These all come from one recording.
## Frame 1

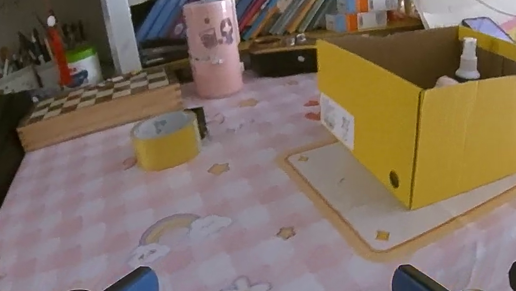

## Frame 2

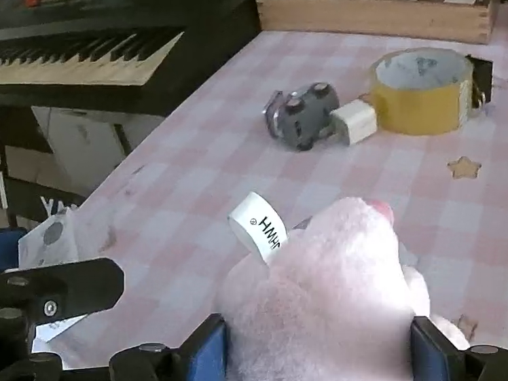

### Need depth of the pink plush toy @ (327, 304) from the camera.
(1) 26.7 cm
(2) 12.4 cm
(2)

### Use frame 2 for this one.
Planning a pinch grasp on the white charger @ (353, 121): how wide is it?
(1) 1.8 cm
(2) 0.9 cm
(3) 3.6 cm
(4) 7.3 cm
(3)

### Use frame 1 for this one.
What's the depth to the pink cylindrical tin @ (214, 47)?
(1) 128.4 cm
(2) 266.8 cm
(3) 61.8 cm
(3)

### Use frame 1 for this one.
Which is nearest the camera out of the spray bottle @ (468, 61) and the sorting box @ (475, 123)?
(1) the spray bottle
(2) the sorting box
(2)

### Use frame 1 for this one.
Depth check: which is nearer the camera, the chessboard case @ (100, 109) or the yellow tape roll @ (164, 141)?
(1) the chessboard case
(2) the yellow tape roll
(2)

